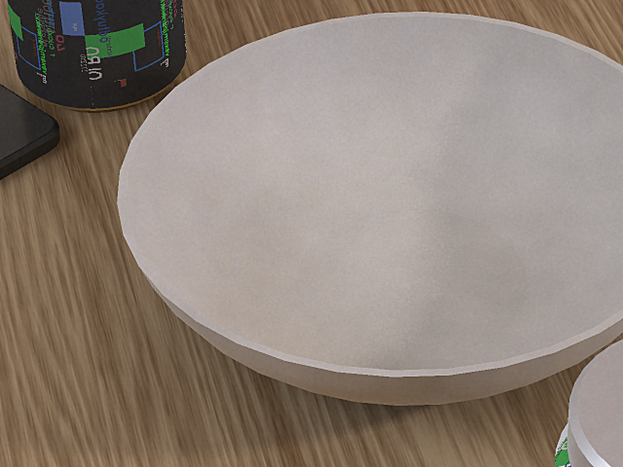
In camera coordinates, point (459, 390) has a depth of 749mm.
From the viewpoint of this photo, the bowl at (389, 205) is 874mm away.
The distance between the lens and point (30, 178) is 901mm.
The vector from the bowl at (389, 205) to point (459, 390) has a length of 139mm.
